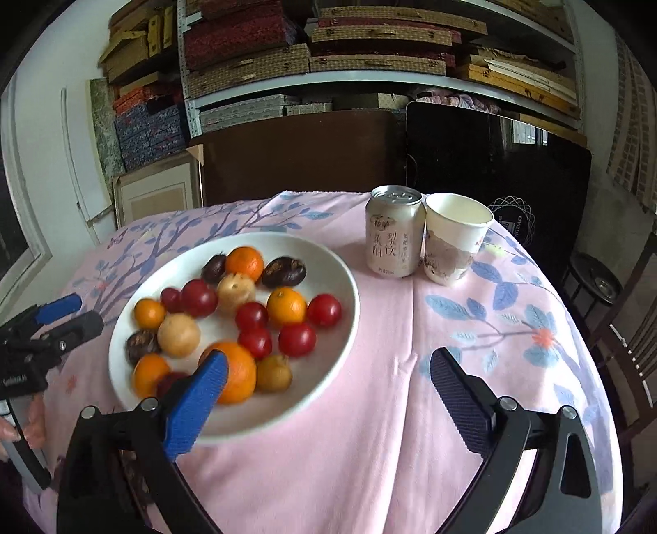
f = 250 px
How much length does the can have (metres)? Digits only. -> 0.100
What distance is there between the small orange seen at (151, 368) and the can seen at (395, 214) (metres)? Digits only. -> 0.257
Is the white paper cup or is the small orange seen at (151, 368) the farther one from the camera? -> white paper cup
